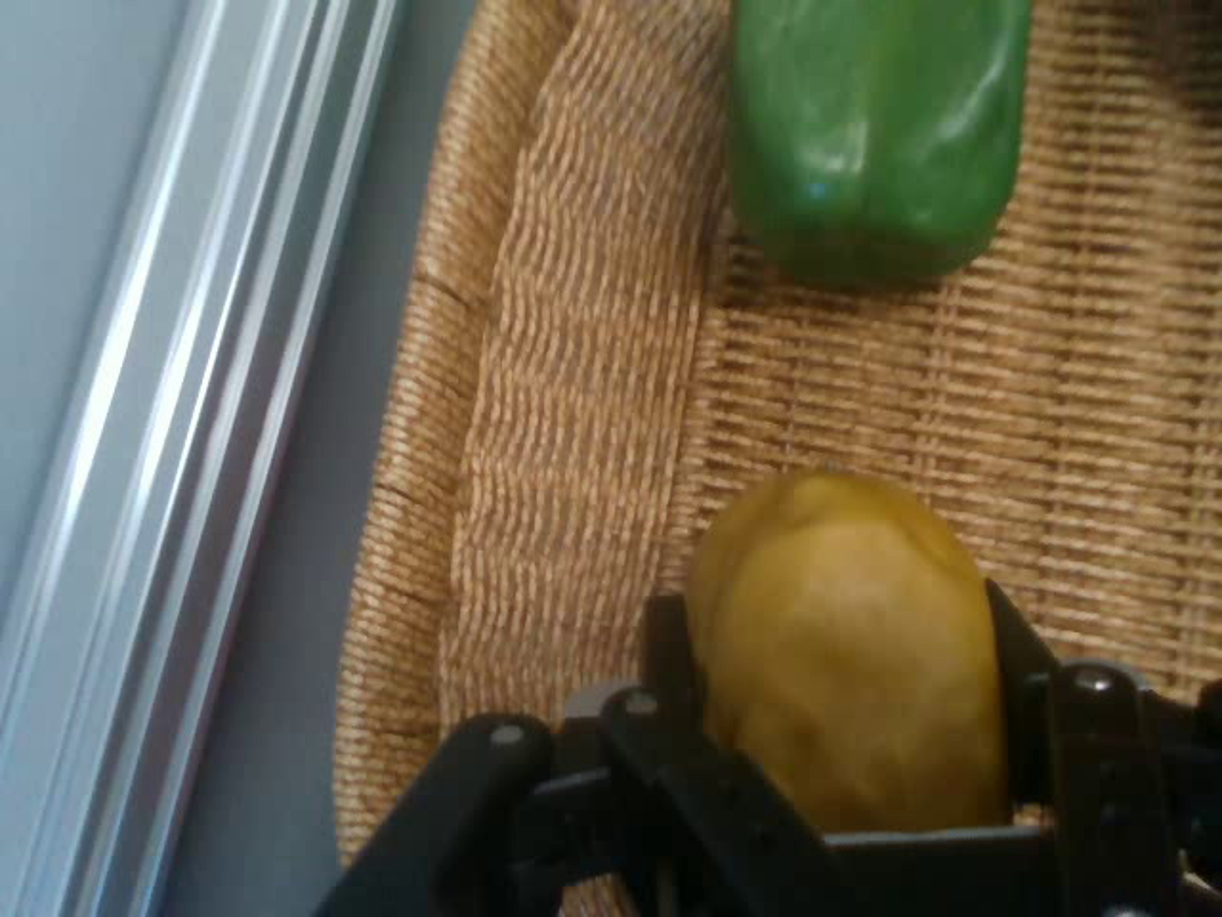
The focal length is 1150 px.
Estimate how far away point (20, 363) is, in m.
0.35
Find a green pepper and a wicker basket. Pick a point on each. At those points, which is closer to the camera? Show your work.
Green pepper: at (875, 109), depth ≈ 23.1 cm
Wicker basket: at (608, 363), depth ≈ 28.5 cm
Comparison: 23.1 < 28.5
Answer: green pepper
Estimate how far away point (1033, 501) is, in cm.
26.5
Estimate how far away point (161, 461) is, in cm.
32.9
